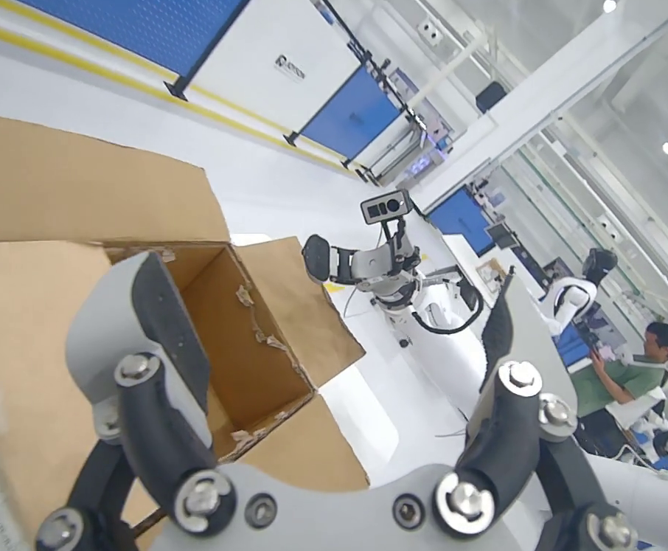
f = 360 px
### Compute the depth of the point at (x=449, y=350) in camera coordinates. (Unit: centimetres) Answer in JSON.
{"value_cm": 49.0}

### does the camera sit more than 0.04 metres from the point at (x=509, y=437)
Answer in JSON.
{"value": true}

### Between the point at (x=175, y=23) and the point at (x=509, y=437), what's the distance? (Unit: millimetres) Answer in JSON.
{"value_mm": 2619}

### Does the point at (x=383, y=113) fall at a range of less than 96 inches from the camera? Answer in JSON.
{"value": false}

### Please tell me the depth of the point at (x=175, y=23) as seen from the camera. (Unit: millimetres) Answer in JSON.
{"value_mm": 1969}

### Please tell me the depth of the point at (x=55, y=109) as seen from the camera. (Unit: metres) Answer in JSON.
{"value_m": 1.443}

